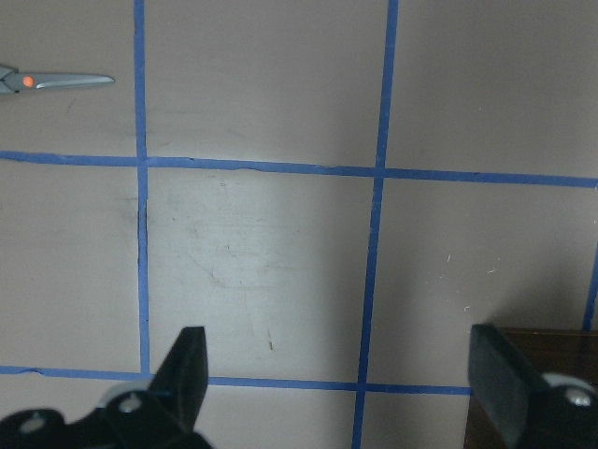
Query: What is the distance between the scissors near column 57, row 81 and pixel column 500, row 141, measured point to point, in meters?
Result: My estimate is 0.439 meters.
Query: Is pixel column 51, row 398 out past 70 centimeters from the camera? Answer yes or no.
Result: No.
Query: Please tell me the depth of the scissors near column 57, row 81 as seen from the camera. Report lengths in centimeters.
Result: The scissors near column 57, row 81 sits about 41.1 centimeters away.
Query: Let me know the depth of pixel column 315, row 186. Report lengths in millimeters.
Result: 441 millimeters or so.
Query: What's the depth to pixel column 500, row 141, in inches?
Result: 17.3 inches or so.
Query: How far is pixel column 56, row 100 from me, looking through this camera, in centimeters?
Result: Maybe 42.1 centimeters.
